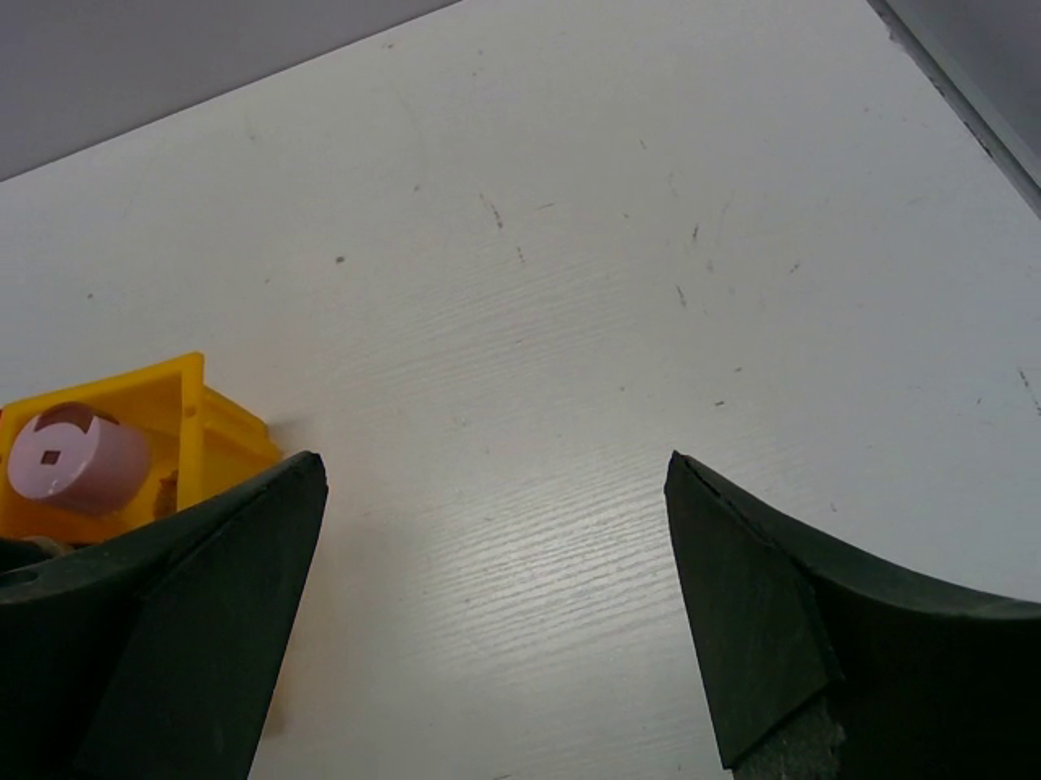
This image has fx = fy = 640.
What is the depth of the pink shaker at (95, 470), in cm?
27.8
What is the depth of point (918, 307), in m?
0.330
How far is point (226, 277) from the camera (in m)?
0.453
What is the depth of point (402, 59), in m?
0.502
